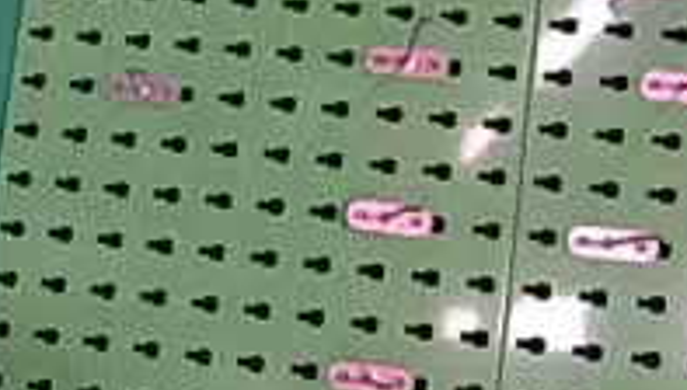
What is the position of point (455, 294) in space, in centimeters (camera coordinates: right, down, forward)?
(9.9, 9.3, 72.0)

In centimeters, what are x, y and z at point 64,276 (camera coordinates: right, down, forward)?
(-26.8, 7.7, 68.9)

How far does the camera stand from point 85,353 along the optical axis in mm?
679

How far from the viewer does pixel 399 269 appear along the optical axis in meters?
0.719

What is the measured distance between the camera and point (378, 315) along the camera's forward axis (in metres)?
0.708

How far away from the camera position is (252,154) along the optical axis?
0.726 metres

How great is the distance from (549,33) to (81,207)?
471mm

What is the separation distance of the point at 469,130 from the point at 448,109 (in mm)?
28

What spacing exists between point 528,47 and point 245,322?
369 mm

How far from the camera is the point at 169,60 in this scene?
0.736 meters

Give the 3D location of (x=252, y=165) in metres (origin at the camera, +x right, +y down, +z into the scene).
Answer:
(-0.088, -0.028, 0.724)

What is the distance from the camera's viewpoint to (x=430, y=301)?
71.6 centimetres

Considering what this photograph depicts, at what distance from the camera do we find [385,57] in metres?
0.754

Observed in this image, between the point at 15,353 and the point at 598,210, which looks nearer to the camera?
the point at 15,353

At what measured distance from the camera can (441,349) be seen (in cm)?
71.0

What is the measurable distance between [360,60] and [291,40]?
7.0 cm

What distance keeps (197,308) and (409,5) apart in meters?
0.353

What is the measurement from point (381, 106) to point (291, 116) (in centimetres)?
8.5

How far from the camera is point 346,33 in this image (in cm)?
75.5

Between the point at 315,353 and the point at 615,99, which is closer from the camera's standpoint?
the point at 315,353

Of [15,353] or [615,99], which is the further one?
[615,99]
